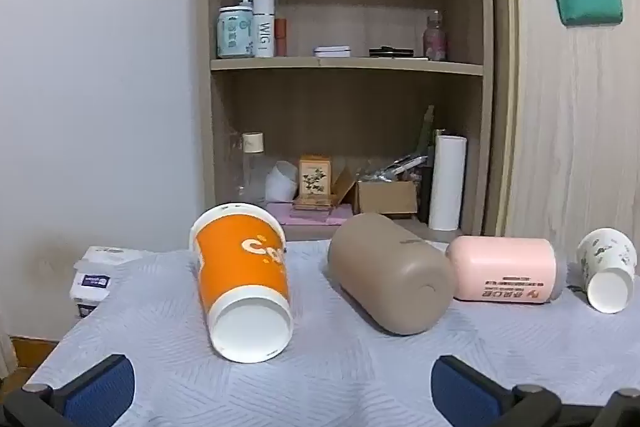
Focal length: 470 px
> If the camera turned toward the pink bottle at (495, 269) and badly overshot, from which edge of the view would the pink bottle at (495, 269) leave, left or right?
left
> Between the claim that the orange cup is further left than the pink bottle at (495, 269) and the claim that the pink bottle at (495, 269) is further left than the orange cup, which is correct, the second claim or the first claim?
the first claim
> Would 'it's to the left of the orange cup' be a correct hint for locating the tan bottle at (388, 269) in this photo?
no
